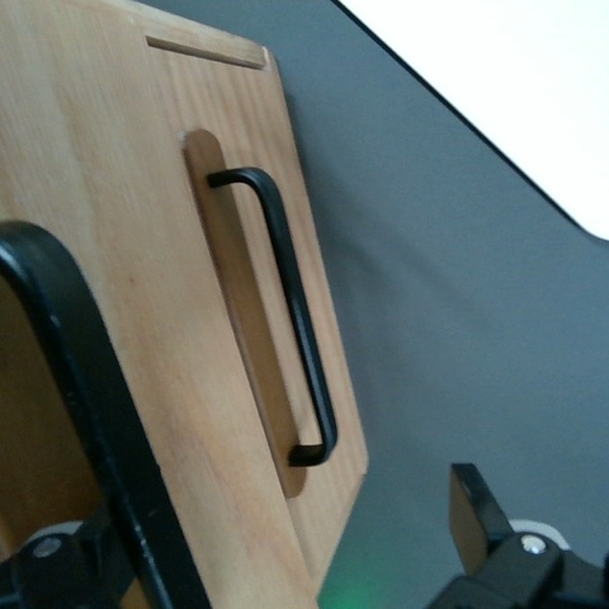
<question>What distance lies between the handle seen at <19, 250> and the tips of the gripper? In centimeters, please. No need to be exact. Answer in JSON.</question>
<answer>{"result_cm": 10}</answer>
